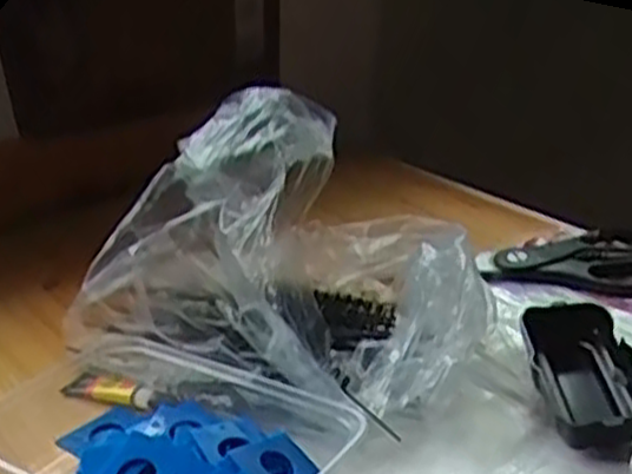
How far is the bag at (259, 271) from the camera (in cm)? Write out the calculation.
Opposite edges: (70, 311), (490, 308)
Actual size ≈ 24.4 cm
Size in pixels = √((490 - 70)² + (311 - 308)²) = 420 px
Focal length ≈ 890 px
Depth = focal length × actual size / size in pixels = 890 × 24.4 / 420 = 51.7 cm
